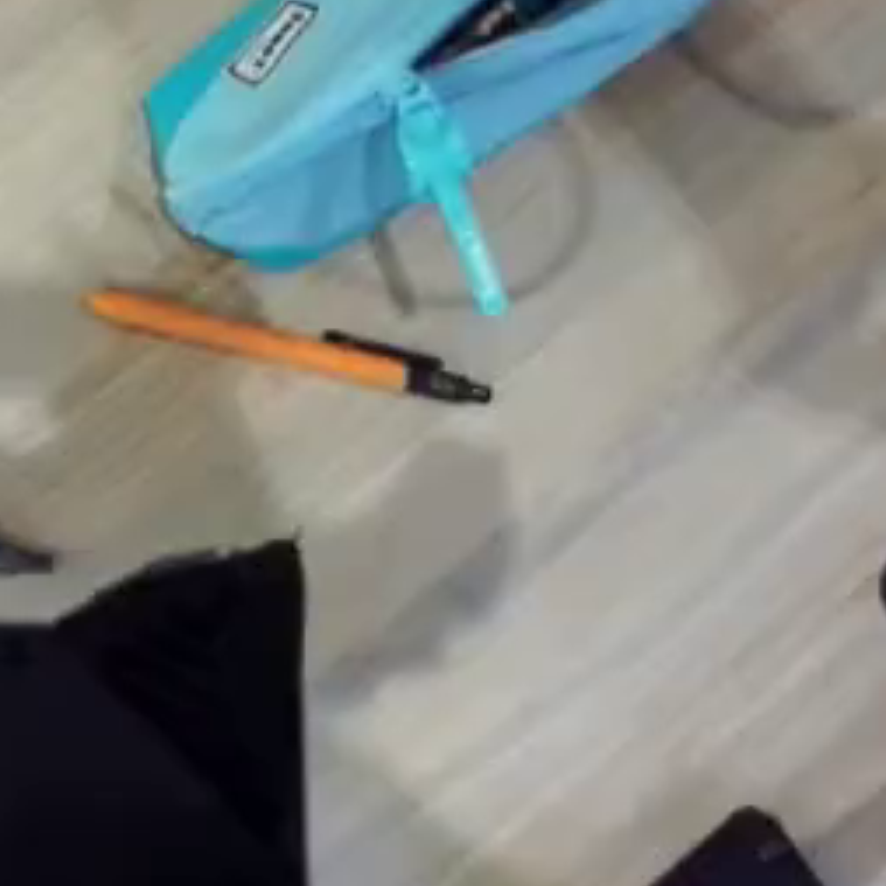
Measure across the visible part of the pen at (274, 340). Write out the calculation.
Actual size ≈ 14.6 cm
Opposite edges: (89, 295), (490, 393)
Size in pixels = √((490 - 89)² + (393 - 295)²) = 413 px
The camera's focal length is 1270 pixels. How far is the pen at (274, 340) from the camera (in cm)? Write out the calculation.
Distance = focal length × actual size / size in pixels = 1270 × 14.6 / 413 = 44.9 cm
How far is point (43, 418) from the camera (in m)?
0.436
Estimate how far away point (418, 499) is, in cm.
46.7
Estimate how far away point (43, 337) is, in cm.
43.5
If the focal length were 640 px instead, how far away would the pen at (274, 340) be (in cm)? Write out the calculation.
Distance = focal length × actual size / size in pixels = 640 × 14.6 / 413 = 22.6 cm
